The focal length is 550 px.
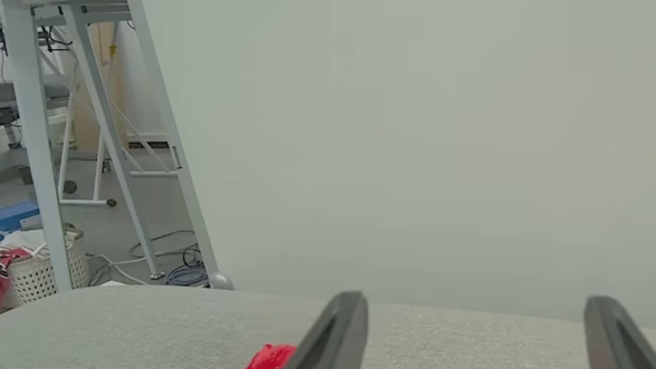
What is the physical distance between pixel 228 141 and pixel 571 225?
1.640ft

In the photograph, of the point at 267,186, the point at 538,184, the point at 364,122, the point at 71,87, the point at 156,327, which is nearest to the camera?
the point at 156,327

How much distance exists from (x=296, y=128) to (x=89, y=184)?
7.790 ft

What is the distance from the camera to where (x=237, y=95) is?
81.5cm

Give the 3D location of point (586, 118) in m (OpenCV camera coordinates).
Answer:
(0.273, -0.074, 0.557)

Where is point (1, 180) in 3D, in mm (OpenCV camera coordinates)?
(-1491, -3, 2942)

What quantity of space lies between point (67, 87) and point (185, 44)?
2117mm

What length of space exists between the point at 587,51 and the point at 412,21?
0.649 feet

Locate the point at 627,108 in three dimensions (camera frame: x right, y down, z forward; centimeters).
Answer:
(30.8, -8.3, 53.2)

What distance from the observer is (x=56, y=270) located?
4.584ft

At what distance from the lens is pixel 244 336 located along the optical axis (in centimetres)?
48.5

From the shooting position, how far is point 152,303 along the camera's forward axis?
23.50 inches

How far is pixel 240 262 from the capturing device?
92.8cm

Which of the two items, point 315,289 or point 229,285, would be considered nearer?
point 315,289

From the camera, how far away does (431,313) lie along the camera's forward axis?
47.3 cm

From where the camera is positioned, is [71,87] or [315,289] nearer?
[315,289]

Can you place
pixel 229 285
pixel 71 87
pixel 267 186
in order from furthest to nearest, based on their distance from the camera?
pixel 71 87 > pixel 229 285 > pixel 267 186

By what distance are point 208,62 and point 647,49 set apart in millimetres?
563

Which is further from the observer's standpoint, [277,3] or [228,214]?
[228,214]

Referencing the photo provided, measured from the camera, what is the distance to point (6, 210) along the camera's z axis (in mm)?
1841

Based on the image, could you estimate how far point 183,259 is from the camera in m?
1.79

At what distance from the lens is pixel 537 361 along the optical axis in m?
0.37

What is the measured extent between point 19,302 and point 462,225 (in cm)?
131.1
